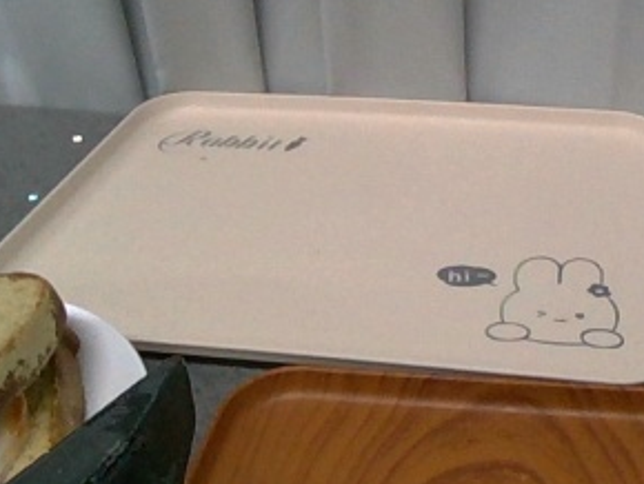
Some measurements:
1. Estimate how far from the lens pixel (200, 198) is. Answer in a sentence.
In this image, the depth of pixel (200, 198) is roughly 57.1 centimeters.
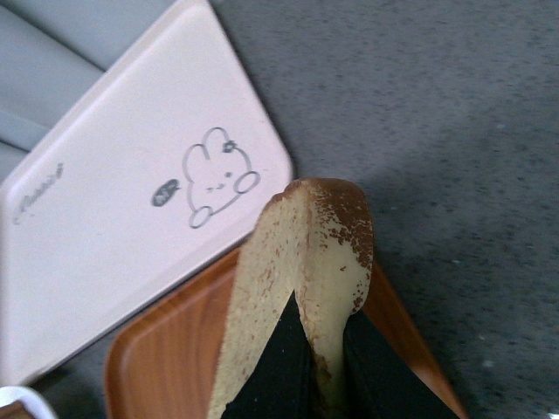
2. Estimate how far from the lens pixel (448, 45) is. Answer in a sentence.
In this image, the depth of pixel (448, 45) is roughly 20.2 centimeters.
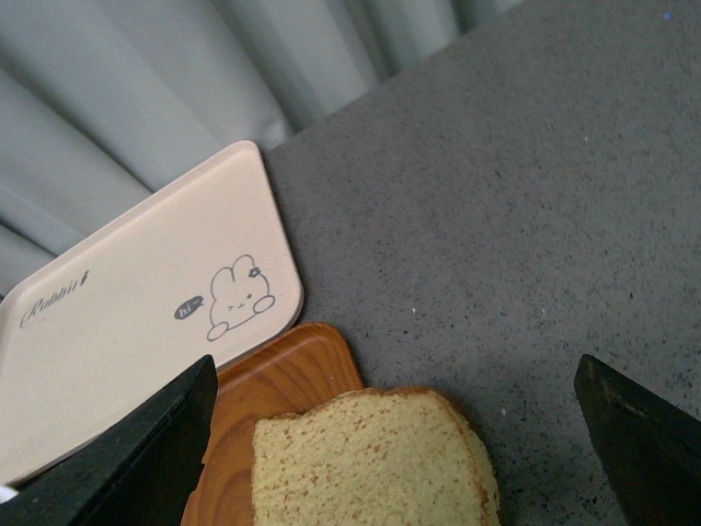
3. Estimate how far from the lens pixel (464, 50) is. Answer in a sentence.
In this image, the depth of pixel (464, 50) is roughly 42.4 centimeters.
